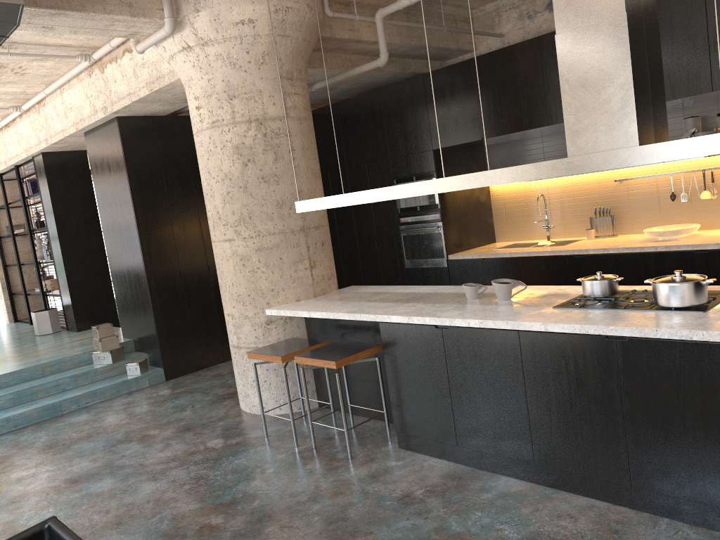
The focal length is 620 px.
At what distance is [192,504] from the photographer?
3918mm

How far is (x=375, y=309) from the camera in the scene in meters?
4.44

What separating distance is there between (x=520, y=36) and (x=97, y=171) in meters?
5.24

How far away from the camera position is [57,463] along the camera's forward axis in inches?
197

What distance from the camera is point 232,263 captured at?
536cm

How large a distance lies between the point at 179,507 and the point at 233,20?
3.57 meters

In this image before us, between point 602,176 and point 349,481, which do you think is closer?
point 349,481

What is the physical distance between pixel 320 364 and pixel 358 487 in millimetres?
855

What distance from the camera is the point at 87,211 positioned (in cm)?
904

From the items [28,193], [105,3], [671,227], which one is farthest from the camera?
[28,193]

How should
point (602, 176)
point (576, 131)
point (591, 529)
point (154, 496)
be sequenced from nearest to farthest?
point (591, 529)
point (576, 131)
point (154, 496)
point (602, 176)

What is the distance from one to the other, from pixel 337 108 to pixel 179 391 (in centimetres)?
403

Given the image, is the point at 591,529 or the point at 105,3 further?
the point at 105,3

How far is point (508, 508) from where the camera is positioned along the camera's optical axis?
3.32 meters

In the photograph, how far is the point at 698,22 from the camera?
16.3 ft

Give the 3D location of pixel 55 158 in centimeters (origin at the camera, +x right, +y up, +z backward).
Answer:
(-428, 156, -875)

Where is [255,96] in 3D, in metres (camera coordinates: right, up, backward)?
(-0.86, 1.43, -5.13)

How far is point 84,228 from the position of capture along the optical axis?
9010 millimetres

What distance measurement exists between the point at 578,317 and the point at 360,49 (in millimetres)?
4435

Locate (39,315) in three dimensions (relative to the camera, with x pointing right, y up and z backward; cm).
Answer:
(-467, -66, -908)

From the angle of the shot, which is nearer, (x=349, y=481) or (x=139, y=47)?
(x=349, y=481)

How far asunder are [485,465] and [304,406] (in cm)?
205

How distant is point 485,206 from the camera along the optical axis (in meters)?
7.77
